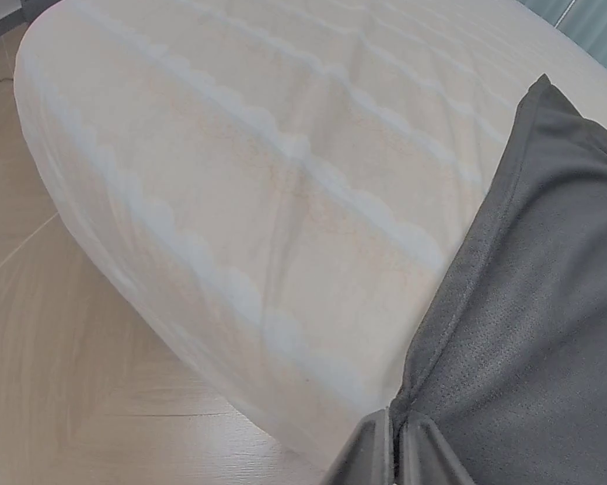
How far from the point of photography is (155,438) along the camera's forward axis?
0.429 metres

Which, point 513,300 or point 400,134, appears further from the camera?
point 400,134

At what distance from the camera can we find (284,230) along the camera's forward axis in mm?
143

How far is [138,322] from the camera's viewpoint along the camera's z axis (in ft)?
1.723

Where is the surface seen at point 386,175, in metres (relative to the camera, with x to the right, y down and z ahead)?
(0.045, -0.039, 0.166)

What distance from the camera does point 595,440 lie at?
0.085 metres

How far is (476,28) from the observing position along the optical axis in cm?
37.2

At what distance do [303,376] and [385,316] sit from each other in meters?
0.044

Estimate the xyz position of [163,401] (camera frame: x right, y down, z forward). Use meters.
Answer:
(-0.243, 0.249, 0.460)

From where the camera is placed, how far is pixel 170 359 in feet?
1.629

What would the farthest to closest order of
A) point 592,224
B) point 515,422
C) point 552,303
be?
1. point 592,224
2. point 552,303
3. point 515,422

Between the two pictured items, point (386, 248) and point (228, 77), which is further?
point (228, 77)

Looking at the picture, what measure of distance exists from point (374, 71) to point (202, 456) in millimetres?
556

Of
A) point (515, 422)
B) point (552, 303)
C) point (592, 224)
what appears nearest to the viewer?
point (515, 422)

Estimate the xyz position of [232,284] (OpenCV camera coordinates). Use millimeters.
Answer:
(-32, 18, 137)

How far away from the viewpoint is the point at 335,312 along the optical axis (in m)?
0.127

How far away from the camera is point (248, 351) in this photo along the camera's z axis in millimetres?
137

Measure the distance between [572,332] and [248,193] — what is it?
0.185m

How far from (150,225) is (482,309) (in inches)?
6.51

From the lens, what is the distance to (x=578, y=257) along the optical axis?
135 millimetres

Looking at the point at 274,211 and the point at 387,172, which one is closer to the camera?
the point at 274,211

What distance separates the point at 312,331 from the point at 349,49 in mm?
231

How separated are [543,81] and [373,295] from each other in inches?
14.74
